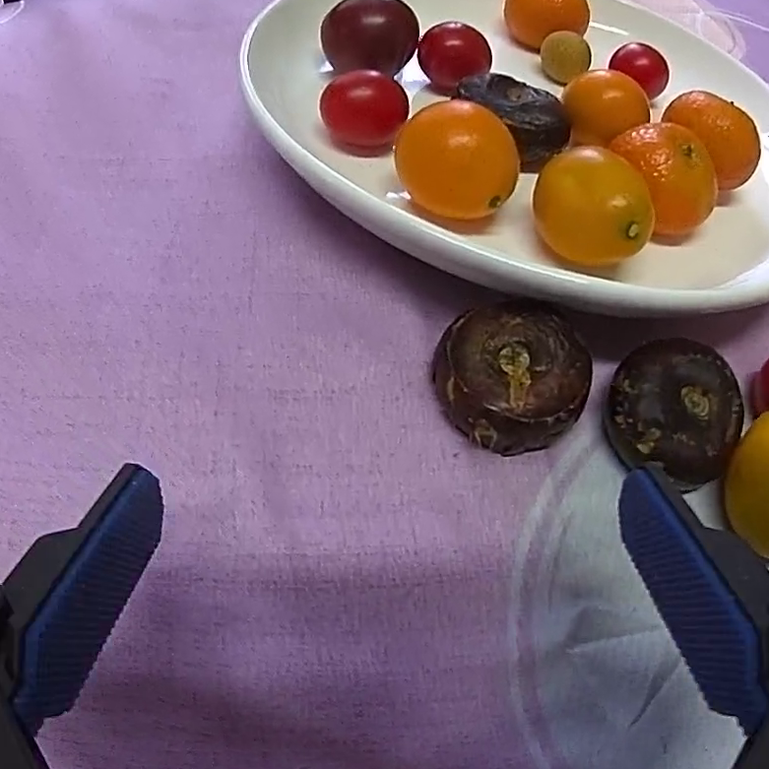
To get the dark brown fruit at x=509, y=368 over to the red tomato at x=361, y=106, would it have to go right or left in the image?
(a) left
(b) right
(a) left
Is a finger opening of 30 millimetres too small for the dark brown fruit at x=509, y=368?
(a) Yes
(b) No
(a) Yes
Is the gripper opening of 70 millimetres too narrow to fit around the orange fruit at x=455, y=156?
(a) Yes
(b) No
(b) No
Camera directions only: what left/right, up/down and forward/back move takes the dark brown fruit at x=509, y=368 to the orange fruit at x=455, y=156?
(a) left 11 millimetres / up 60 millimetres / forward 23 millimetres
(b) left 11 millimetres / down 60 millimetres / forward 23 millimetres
(a) left 11 millimetres / up 60 millimetres / forward 23 millimetres
